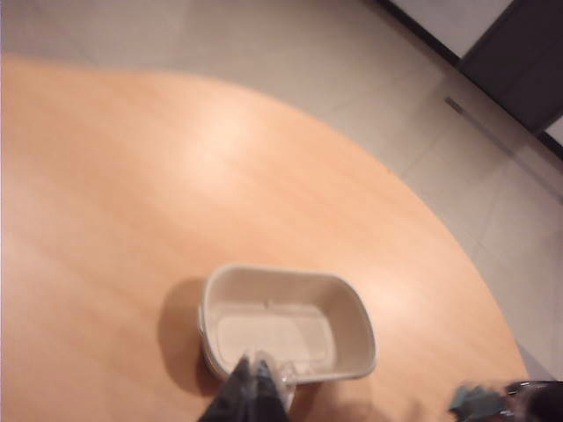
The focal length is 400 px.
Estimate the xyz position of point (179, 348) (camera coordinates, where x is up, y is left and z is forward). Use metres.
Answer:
(-0.126, 0.100, 0.369)

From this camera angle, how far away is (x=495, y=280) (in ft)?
7.04

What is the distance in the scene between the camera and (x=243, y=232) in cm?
49.1

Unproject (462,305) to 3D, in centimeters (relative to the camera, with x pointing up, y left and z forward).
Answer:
(-13.9, -25.7, 59.4)

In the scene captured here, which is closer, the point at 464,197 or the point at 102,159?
the point at 102,159

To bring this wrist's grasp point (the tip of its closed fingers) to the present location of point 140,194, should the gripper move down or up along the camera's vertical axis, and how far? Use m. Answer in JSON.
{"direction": "up", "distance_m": 0.058}

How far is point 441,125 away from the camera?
3180 millimetres

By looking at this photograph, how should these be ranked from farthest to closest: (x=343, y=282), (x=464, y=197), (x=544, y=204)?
(x=544, y=204), (x=464, y=197), (x=343, y=282)

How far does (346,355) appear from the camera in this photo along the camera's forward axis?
442 mm

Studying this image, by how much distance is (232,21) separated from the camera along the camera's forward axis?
270.6 centimetres

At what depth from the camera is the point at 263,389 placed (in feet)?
0.28

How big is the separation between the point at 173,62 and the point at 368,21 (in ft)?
8.68

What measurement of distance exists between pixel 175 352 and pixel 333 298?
0.19 m

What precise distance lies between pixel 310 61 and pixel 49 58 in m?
1.66

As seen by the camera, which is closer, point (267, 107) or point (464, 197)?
point (267, 107)

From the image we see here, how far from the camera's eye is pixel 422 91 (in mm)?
3466

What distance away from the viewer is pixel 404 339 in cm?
50.0

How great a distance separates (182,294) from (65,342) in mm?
109

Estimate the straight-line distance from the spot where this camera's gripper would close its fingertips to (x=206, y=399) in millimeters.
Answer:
293

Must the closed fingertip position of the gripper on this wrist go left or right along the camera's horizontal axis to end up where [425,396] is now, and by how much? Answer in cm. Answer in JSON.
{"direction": "right", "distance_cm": 16.5}

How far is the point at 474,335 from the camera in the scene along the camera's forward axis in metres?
0.56

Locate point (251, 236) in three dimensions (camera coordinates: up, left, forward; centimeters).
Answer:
(-3.1, 4.7, 49.2)

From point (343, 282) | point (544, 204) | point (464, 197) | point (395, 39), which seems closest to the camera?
point (343, 282)

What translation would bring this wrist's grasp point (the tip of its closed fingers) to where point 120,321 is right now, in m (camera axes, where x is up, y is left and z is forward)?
(-0.060, 0.142, 0.265)

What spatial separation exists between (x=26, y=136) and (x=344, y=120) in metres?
2.20

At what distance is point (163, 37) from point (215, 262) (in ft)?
7.03

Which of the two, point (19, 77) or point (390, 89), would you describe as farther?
point (390, 89)
